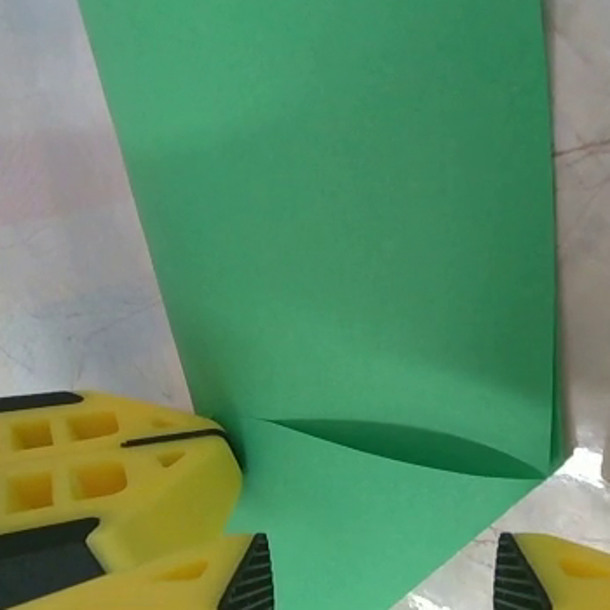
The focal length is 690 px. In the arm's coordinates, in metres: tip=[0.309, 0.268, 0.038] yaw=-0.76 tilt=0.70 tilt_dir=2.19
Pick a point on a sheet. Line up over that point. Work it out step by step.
Sheet: pixel (328, 203)
Spot straight below the gripper: (488, 478)
Offset right in the picture ≈ -0.033 m
Offset up in the picture ≈ 0.042 m
Picture right, in the arm's axes = (cos(yaw), sin(yaw)) = (cos(-0.76), sin(-0.76)) = (0.725, -0.689)
Picture up, in the arm's axes = (-sin(yaw), cos(yaw)) = (0.689, 0.725)
Move = offset right · picture right + offset up · picture up = -0.033 · (0.725, -0.689) + 0.042 · (0.689, 0.725) = (0.005, 0.053) m
New position = tip + move = (0.309, 0.268) + (0.005, 0.053) = (0.314, 0.321) m
Distance to move = √(0.005² + 0.053²) = 0.053 m
Already lined up (within 0.02 m)? 0.053 ≥ 0.02, so no
